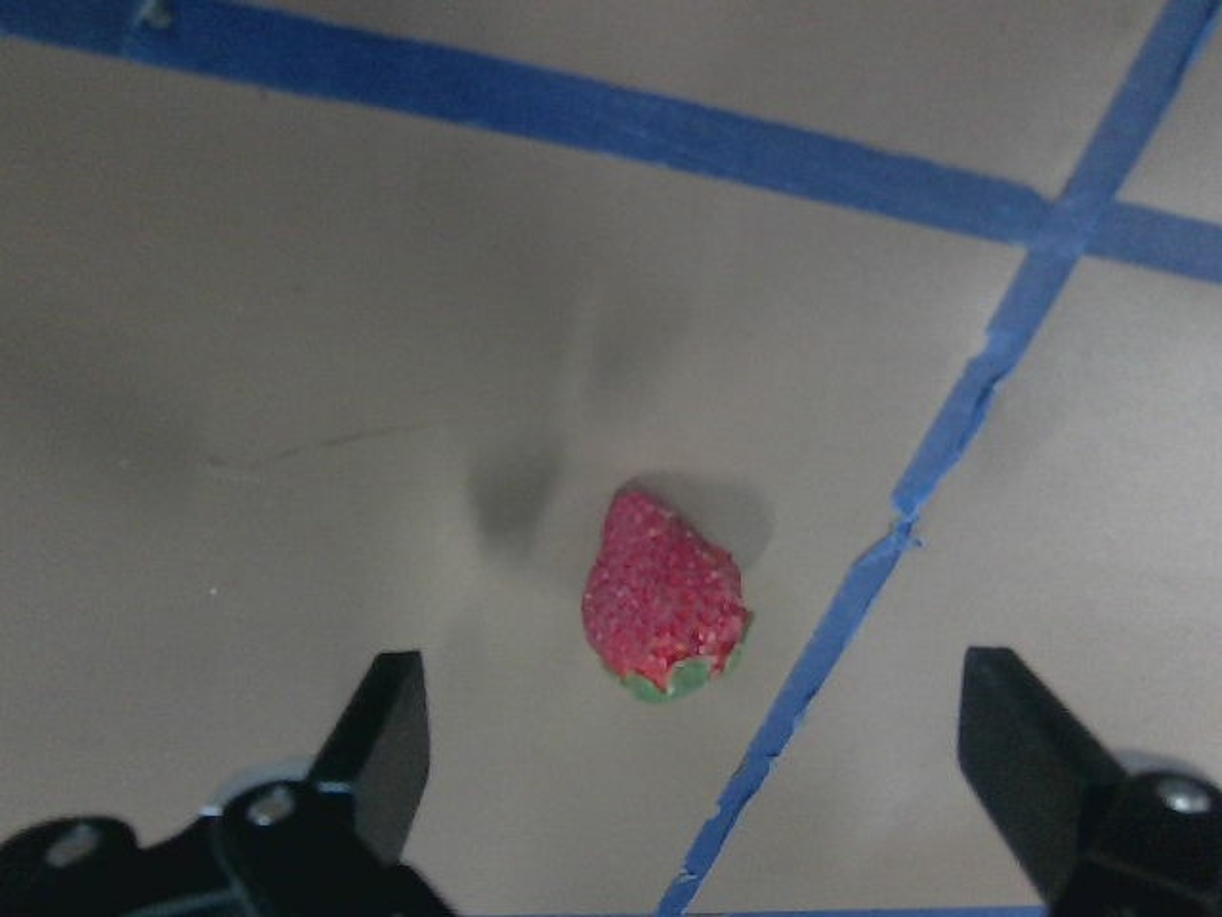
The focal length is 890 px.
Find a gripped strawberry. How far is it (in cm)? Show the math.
Position in the image: (663, 612)
Opposite edges: (598, 557), (731, 662)
Size in pixels = √((731 - 598)² + (662 - 557)²) = 169 px
Actual size ≈ 3.0 cm
Depth = focal length × actual size / size in pixels = 890 × 3.0 / 169 = 15.8 cm
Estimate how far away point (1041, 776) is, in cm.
11.5
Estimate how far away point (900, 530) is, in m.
0.184
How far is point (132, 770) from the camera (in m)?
0.198
